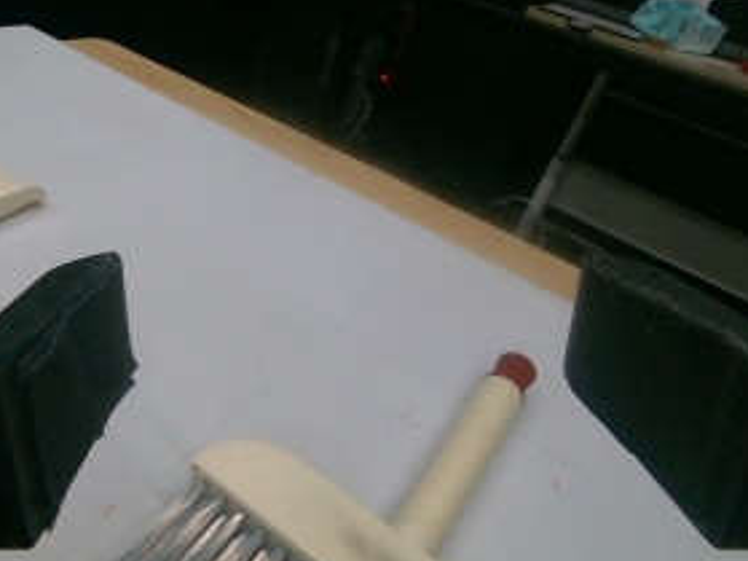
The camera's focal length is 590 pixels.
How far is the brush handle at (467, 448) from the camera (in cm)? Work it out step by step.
Physical size ≈ 1.8 cm
Opposite edges: (450, 438), (486, 461)
Size in pixels = √((486 - 450)² + (461 - 438)²) = 43 px
Depth = focal length × physical size / size in pixels = 590 × 1.8 / 43 = 24.7 cm
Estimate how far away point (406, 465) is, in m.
0.265
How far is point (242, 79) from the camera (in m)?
1.574
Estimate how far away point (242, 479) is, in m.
0.216
